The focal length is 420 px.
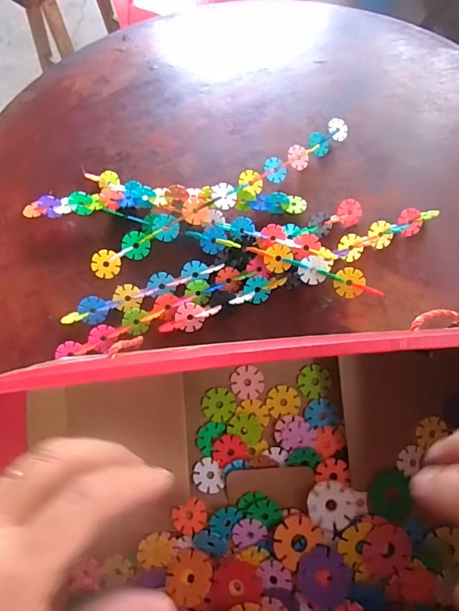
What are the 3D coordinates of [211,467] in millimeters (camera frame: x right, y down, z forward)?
(-17, 150, 392)

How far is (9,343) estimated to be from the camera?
475mm

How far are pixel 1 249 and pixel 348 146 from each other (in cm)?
47.8

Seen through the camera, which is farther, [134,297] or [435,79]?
[435,79]

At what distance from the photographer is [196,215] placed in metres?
0.505

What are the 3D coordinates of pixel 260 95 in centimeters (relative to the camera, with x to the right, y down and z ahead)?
(4.6, -31.4, 63.0)

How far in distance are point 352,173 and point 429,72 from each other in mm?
229

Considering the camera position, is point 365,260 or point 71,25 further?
point 71,25

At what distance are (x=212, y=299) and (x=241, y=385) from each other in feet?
0.373

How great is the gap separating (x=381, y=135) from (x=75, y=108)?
45.3 cm

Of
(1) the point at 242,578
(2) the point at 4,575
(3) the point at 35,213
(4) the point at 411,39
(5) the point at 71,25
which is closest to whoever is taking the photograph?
(2) the point at 4,575

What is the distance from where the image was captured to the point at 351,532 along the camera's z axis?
365 millimetres

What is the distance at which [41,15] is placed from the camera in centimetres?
115.7

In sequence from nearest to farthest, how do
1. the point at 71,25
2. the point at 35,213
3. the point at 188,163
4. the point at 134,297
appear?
the point at 134,297, the point at 35,213, the point at 188,163, the point at 71,25

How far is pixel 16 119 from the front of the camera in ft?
2.102

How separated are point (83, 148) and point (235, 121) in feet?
0.729

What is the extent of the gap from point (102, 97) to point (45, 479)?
640 mm

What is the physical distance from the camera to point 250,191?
1.706ft

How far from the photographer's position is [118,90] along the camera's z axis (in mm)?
660

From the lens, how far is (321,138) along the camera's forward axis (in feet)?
1.856

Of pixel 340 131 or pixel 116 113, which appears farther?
pixel 116 113

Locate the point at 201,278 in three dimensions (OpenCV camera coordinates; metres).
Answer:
(-0.032, -0.031, 0.484)

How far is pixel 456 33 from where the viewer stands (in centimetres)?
140.7
